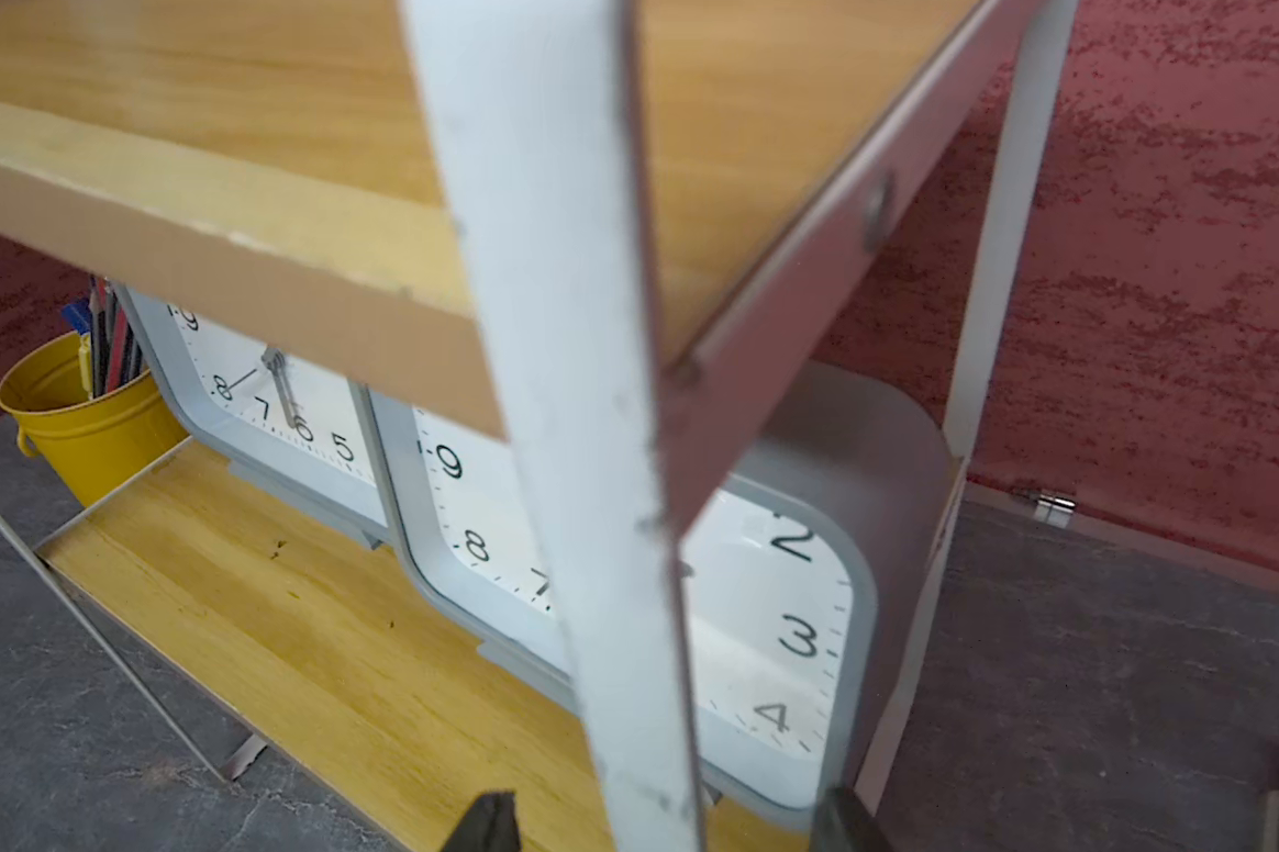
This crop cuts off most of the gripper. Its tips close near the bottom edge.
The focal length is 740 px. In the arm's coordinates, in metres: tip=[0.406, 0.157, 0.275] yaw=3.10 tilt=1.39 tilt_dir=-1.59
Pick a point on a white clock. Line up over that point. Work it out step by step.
White clock: at (803, 580)
Spot straight below the gripper: (660, 835)
Offset right in the picture ≈ 0.028 m
Offset up in the picture ≈ 0.058 m
Picture right, in the arm's axes = (cos(yaw), sin(yaw)) = (cos(3.10), sin(3.10)) = (-0.999, 0.042)
Picture up, in the arm's axes = (-sin(yaw), cos(yaw)) = (-0.042, -0.999)
Move = offset right * picture right + offset up * picture up = 0.028 * (-0.999, 0.042) + 0.058 * (-0.042, -0.999) = (-0.030, -0.057) m
Target = tip + move = (0.406, 0.157) + (-0.030, -0.057) = (0.376, 0.100) m
Length of the move = sqrt((-0.030)^2 + (-0.057)^2) = 0.064 m
Lined up before the move (within 0.02 m)? 0.064 >= 0.02, so no
